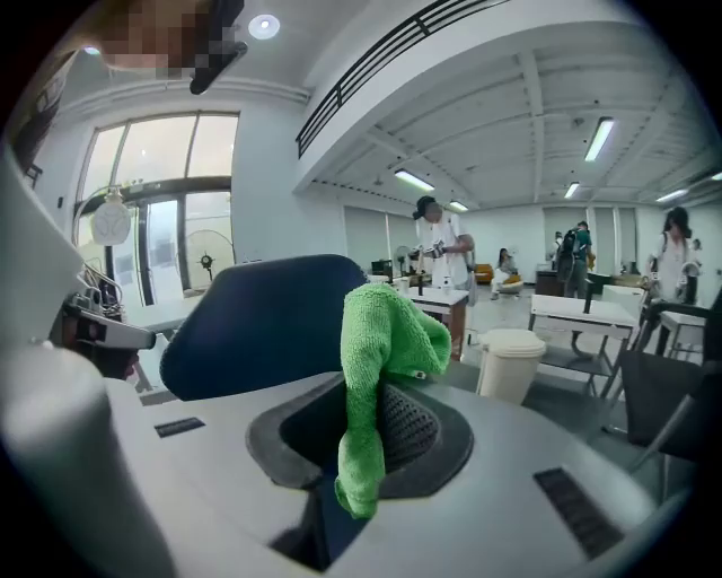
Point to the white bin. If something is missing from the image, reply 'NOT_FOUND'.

(511, 362)

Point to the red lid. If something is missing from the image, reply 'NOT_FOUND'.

NOT_FOUND

